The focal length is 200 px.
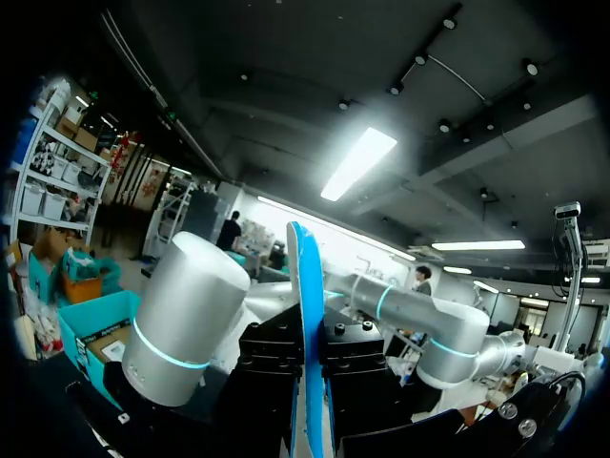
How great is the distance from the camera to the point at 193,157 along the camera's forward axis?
12.144 feet

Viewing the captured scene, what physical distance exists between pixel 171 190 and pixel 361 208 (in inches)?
148.74

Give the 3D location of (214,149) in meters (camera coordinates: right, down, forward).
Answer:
(-1.742, -1.551, 3.149)

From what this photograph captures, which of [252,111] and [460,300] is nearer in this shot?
[252,111]

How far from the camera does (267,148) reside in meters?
3.266

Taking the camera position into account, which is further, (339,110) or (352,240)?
(352,240)

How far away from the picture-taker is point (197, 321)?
13.7 cm

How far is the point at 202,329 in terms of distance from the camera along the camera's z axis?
0.457 feet

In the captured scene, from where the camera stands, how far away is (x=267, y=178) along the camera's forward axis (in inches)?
172.81

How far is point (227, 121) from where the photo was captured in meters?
2.799

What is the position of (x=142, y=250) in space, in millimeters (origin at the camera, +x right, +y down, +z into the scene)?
(-2994, 285, 2662)

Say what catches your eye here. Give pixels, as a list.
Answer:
- insole (303, 287)

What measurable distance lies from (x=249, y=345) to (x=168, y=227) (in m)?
3.848

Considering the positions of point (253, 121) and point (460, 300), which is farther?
point (460, 300)

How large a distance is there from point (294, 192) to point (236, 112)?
223.8 cm

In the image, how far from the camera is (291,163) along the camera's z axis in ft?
11.511

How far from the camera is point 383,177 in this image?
9.432 feet

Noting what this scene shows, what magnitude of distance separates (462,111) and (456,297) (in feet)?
16.733
